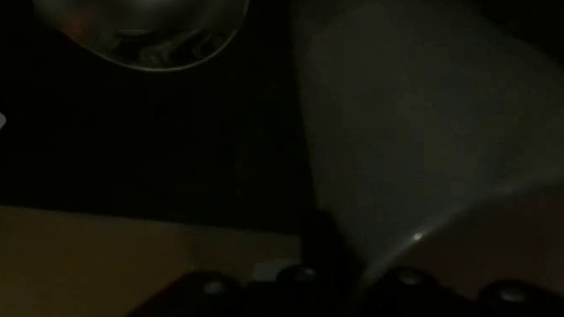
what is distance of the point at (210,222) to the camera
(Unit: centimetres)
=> 49.4 centimetres.
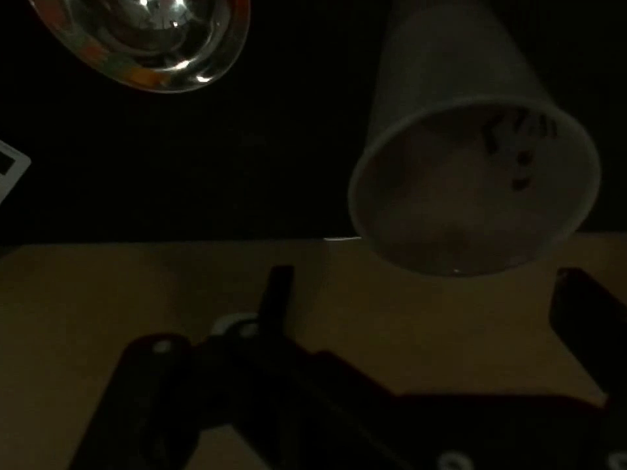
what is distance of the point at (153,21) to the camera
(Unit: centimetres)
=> 29.1 centimetres.
